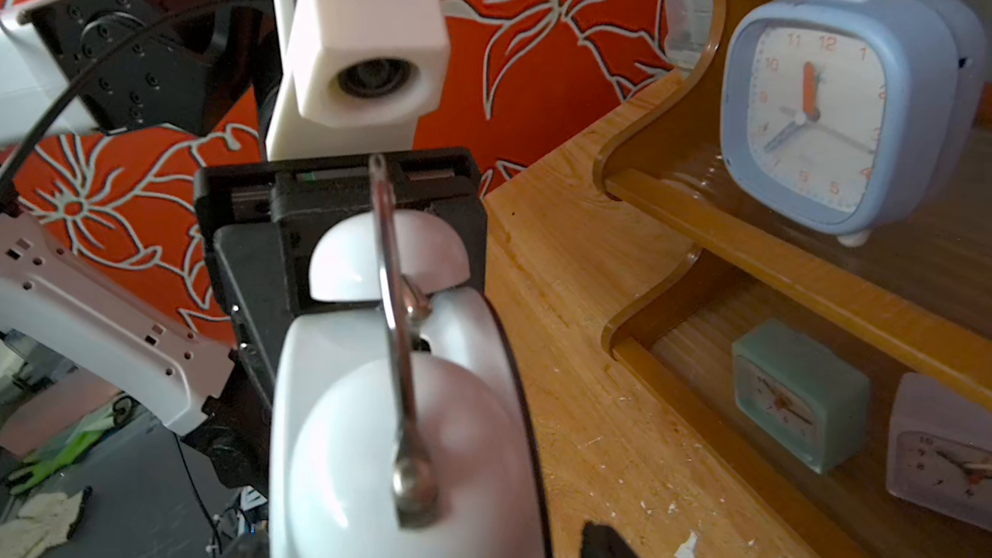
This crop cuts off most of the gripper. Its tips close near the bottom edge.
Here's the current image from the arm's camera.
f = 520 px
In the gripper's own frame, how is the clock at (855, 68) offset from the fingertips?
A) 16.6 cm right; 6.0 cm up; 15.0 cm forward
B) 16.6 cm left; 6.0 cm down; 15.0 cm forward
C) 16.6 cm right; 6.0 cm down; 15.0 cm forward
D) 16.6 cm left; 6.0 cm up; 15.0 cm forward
A)
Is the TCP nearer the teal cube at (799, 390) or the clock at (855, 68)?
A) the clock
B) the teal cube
A)
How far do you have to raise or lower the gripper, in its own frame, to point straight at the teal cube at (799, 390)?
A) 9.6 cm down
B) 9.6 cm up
A)
